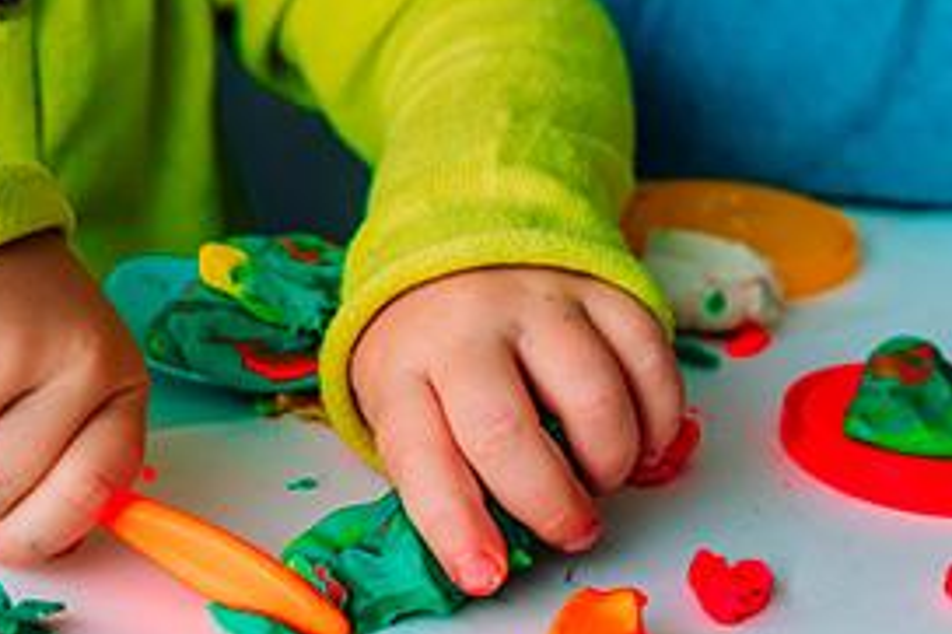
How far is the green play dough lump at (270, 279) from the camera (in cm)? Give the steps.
Edge pixels: (200, 280), (341, 280)
Physical size: about 4.0 cm
Apparent size = 341 - 200 = 141 px
Focal length: about 2040 px
Distance = focal length * physical size / apparent size = 2040 * 4.0 / 141 = 57.9 cm
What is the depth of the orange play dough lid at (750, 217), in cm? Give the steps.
Edge pixels: (633, 193), (860, 267)
Physical size: about 8.4 cm
Apparent size = sqrt((860 - 633)^2 + (267 - 193)^2) = 239 px
Distance = focal length * physical size / apparent size = 2040 * 8.4 / 239 = 71.7 cm
